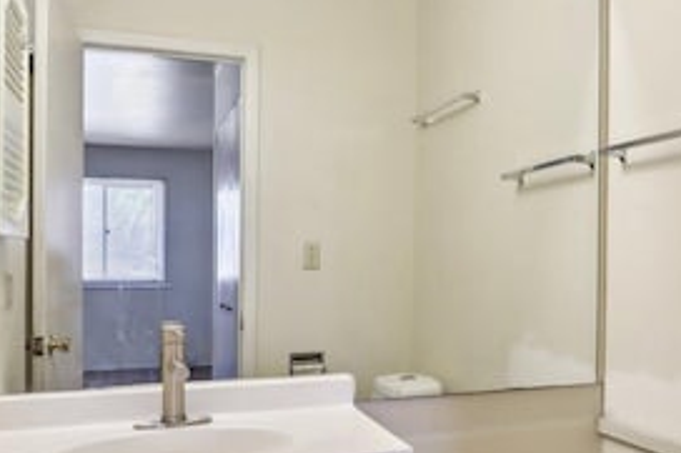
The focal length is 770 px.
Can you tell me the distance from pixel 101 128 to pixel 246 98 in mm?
333

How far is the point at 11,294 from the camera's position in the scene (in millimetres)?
1828

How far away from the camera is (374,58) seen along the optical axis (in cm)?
205

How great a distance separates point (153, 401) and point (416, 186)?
2.73 ft

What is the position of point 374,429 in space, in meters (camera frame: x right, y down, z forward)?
(0.08, 0.44, 1.68)

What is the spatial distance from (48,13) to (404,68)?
0.83 meters

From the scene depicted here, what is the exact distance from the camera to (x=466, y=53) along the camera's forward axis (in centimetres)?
209

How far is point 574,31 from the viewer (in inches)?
83.0

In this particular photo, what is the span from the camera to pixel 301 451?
152cm

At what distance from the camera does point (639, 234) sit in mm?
1913

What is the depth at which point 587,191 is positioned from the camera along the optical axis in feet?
6.84

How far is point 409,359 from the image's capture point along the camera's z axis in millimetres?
2019

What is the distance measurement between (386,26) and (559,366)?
1042mm

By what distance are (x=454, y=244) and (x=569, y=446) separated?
658mm

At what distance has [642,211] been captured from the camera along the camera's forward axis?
6.25ft

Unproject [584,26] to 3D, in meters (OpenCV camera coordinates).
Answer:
(0.70, -0.57, 2.10)

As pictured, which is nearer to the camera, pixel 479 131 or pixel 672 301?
pixel 672 301

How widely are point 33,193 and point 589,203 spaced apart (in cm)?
138

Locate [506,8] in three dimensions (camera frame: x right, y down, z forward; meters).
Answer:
(0.47, -0.60, 2.08)
